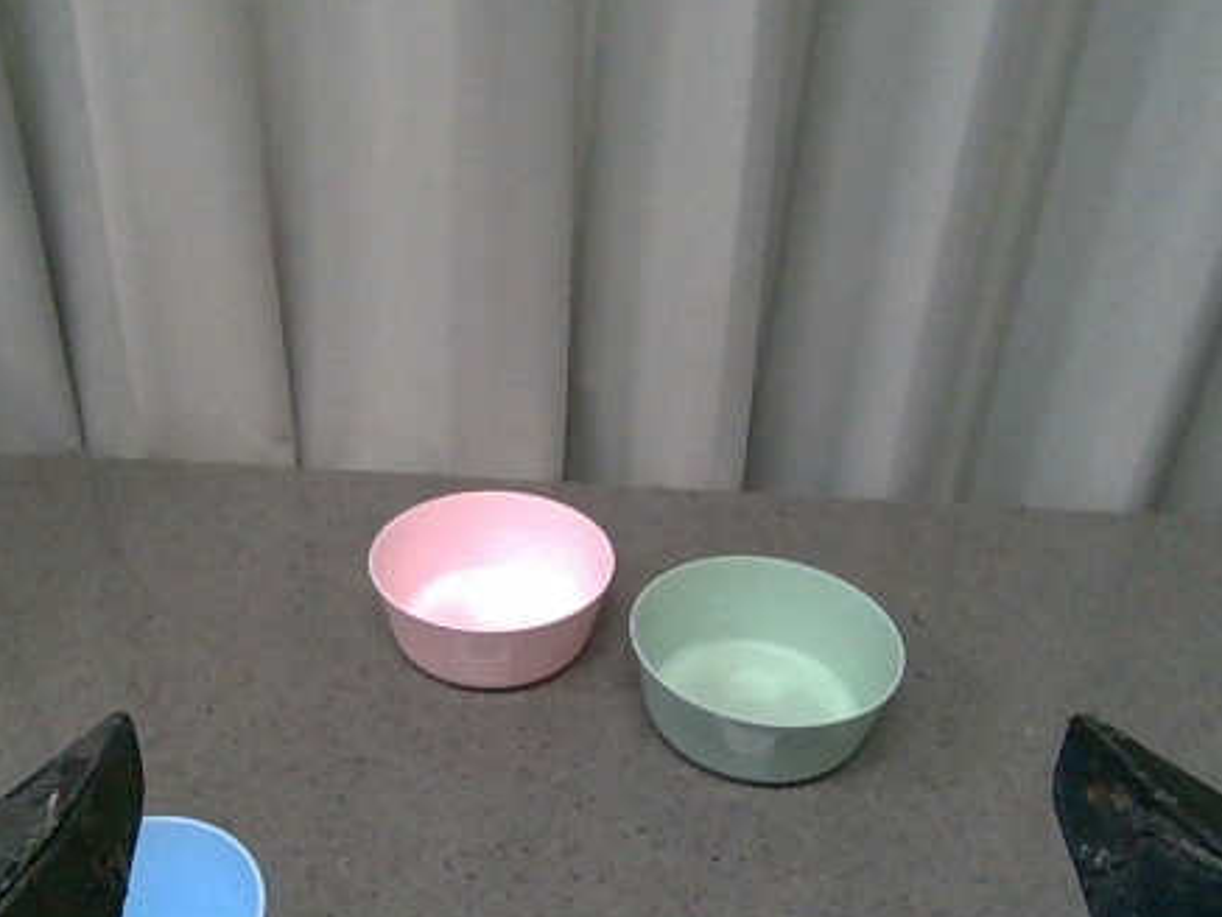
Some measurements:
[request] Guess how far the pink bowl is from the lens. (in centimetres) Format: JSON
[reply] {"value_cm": 59.7}
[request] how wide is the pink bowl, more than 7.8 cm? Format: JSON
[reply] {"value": true}
